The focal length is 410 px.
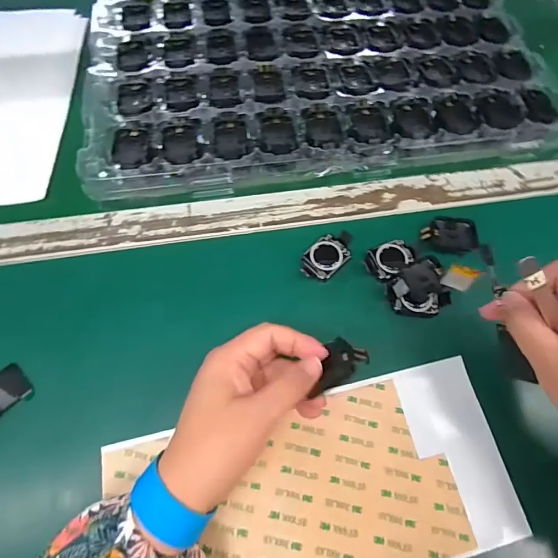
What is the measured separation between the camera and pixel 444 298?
1.127ft

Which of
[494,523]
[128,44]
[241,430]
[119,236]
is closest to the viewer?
[241,430]

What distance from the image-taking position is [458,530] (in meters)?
0.291

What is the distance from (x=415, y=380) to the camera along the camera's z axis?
328 millimetres

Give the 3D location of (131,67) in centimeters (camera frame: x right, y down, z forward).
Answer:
(-15.6, -22.6, 42.7)

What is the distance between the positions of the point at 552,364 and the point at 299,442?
0.178 m

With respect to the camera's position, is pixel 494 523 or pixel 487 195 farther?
pixel 487 195

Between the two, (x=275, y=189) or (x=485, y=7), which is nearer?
(x=275, y=189)

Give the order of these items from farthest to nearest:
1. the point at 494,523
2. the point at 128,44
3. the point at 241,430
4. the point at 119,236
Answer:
1. the point at 128,44
2. the point at 119,236
3. the point at 494,523
4. the point at 241,430

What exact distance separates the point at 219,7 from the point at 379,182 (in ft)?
0.967

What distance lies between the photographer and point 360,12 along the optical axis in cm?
46.3

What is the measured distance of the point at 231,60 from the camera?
432mm

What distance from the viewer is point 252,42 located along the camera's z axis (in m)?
0.443

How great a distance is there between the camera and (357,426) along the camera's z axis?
12.47 inches

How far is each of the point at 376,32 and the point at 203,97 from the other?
0.221 meters

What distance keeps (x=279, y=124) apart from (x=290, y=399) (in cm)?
27.0

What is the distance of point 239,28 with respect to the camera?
453 millimetres

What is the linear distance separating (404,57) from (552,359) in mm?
355

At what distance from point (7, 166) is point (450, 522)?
0.540 meters

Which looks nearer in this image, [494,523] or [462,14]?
[494,523]

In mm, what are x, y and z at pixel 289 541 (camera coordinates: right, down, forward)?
(9, 174, 292)

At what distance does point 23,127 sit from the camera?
1.575 feet

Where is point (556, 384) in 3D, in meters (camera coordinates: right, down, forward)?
(0.166, 0.062, 0.240)
